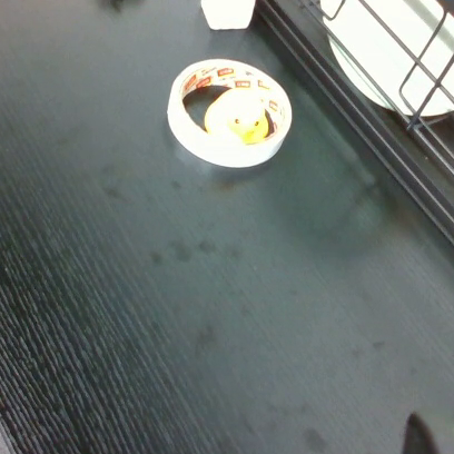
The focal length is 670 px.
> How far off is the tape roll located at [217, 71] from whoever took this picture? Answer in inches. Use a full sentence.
Looking through the camera, the tape roll located at [217, 71] is about 20.8 in away.
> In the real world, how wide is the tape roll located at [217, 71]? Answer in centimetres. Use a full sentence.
The tape roll located at [217, 71] has a width of 9.1 cm.
